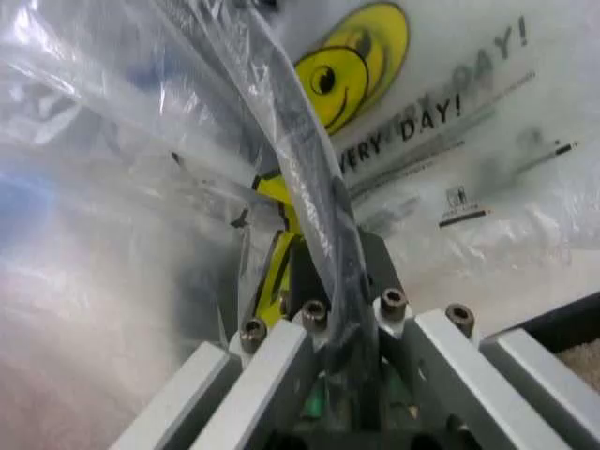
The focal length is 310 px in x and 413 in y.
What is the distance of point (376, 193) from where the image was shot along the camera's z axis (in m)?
0.31

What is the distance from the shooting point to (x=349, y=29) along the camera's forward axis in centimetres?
24.7

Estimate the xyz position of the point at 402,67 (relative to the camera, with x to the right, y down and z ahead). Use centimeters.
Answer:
(8.5, -10.0, 25.1)

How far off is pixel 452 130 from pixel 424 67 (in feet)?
0.16

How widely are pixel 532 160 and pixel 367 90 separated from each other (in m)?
0.14

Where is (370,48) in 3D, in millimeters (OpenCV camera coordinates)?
(59, -111, 251)

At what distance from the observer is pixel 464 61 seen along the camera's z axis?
0.767 ft

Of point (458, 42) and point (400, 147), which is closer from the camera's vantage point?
point (458, 42)

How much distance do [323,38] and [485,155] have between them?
15.9cm

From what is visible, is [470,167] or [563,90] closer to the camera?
[563,90]

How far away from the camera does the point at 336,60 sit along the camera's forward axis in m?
0.26

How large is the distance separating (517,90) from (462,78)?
1.54 inches

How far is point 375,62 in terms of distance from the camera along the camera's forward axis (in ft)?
0.84

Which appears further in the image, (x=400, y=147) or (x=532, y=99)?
(x=400, y=147)

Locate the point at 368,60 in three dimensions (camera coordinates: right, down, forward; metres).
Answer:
(0.059, -0.106, 0.256)

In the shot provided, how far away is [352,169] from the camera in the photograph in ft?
1.01

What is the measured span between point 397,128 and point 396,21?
70 mm

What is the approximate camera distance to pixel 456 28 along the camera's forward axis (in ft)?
0.74

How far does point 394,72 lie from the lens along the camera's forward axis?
10.04 inches

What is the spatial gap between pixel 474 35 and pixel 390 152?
0.10m

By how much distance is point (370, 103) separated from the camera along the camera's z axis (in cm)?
27.4
